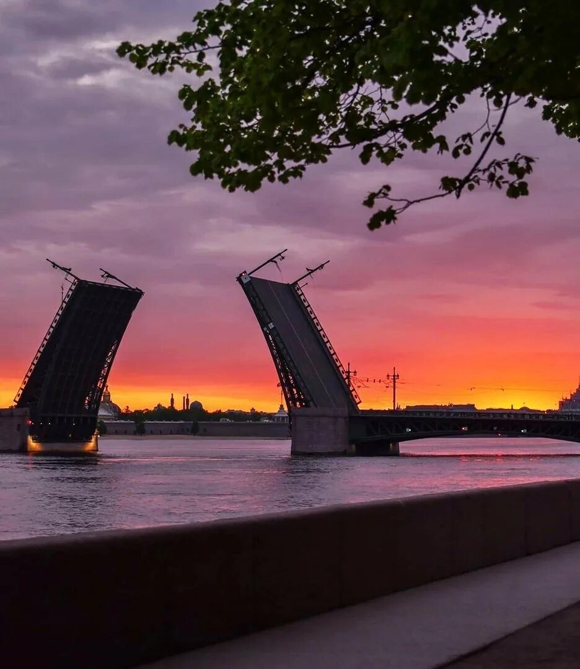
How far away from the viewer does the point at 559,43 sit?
22.0 feet

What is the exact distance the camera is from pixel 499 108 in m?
8.79

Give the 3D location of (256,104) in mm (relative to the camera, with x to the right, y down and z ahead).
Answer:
(-269, -1830, 8398)

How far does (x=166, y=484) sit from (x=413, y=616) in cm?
5458

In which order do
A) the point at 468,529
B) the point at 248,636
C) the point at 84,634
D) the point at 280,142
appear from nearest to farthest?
1. the point at 84,634
2. the point at 248,636
3. the point at 280,142
4. the point at 468,529

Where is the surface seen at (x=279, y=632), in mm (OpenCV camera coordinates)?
(-73, 2132, 7531)

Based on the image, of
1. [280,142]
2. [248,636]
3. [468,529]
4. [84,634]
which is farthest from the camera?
[468,529]

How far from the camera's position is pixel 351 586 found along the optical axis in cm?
871

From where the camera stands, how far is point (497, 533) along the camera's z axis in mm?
11625

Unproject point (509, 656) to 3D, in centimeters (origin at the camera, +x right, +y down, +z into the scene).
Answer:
(136, 200, 653)

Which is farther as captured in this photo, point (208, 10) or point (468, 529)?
point (468, 529)

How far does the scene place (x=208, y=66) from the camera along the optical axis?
9.43m

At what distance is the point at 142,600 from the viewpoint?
262 inches

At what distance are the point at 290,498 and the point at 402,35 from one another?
4466cm

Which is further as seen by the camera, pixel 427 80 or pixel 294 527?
pixel 294 527

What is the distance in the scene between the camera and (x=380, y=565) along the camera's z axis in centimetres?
915

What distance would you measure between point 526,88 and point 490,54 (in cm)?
36

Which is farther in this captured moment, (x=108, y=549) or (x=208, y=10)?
(x=208, y=10)

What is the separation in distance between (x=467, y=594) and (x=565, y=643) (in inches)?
92.9

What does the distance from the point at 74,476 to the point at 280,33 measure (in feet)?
206

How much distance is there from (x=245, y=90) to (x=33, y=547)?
423 cm

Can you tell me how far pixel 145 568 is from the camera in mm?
6688

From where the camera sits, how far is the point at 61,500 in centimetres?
4950
